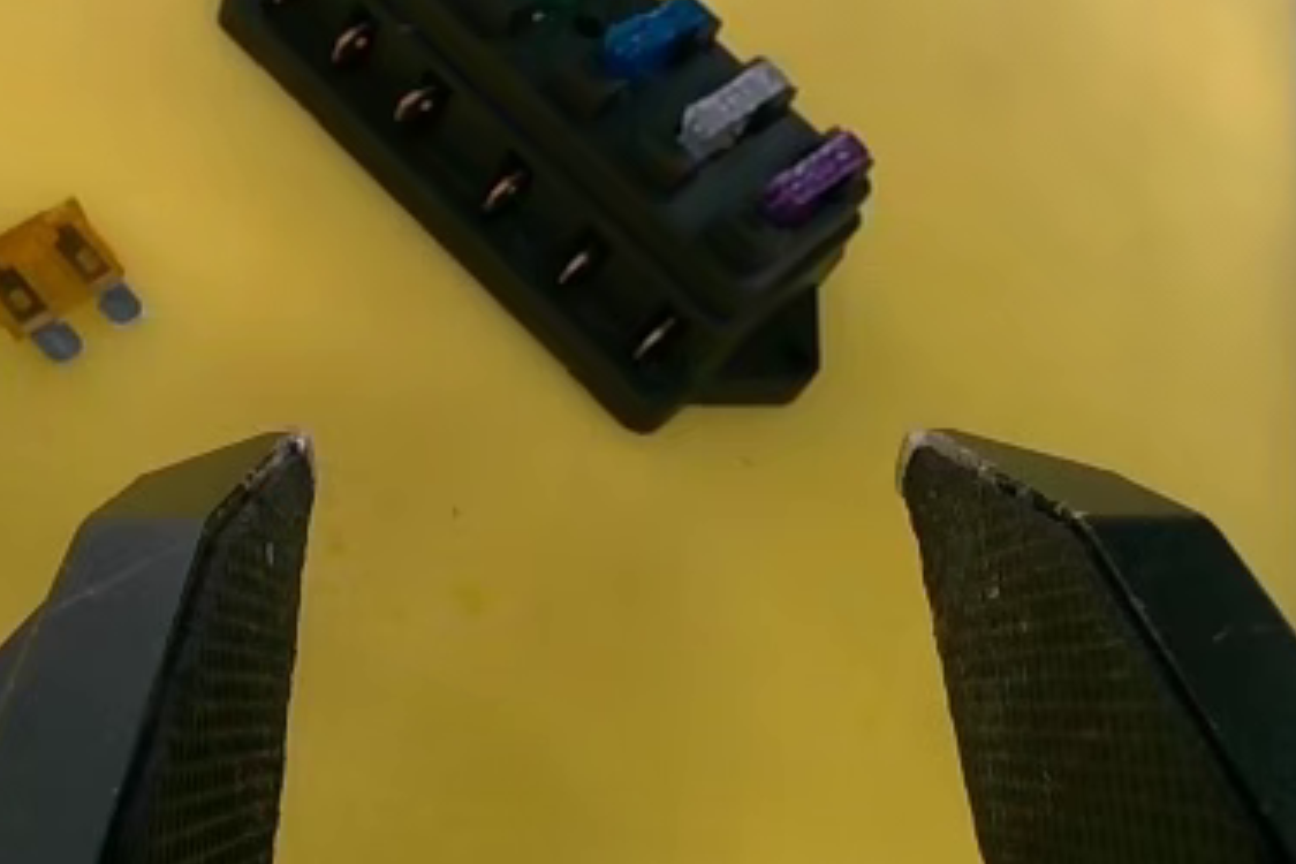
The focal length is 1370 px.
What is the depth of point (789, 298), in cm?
20.5
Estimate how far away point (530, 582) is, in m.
0.185
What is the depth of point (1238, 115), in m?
0.296
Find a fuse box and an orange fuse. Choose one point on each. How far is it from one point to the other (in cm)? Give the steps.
Fuse box: pixel (554, 129), depth ≈ 19.1 cm
Orange fuse: pixel (46, 278), depth ≈ 18.0 cm
Gap across the image ≈ 7.1 cm
Depth gap = 19.1 − 18.0 = 1.1 cm
Straight-line distance = √(gap across the image² + depth gap²) = √(7.1² + 1.1²) = 7.2 cm
